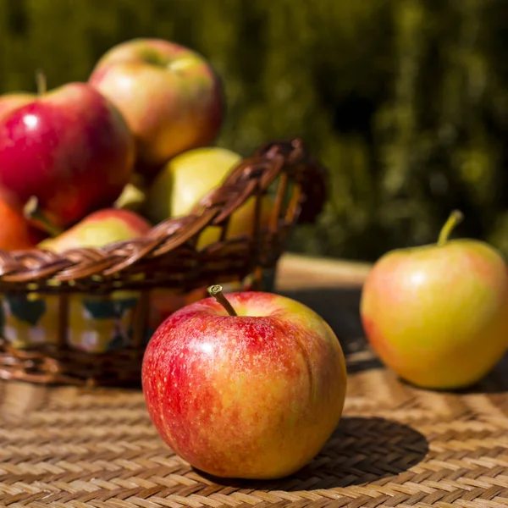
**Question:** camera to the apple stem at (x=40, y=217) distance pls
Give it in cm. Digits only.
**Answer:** 61

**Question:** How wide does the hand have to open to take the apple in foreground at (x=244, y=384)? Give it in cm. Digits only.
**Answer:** 8

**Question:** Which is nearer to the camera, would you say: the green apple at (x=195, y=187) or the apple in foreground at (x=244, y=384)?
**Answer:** apple in foreground

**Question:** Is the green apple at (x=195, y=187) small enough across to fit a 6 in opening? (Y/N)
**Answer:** Y

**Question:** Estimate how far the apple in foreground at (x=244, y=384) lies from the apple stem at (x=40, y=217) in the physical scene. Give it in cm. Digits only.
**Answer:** 19

